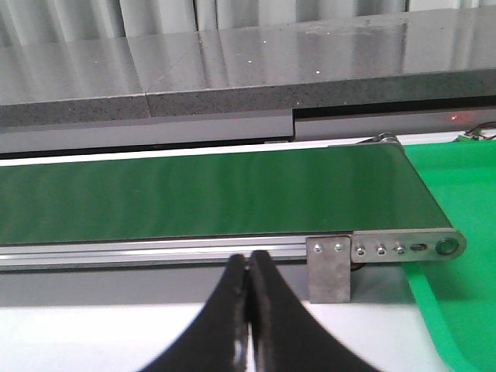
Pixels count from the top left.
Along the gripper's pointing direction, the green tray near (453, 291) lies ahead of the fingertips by 167mm.
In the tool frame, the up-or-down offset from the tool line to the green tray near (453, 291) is 131mm down.
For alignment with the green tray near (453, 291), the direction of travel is right.
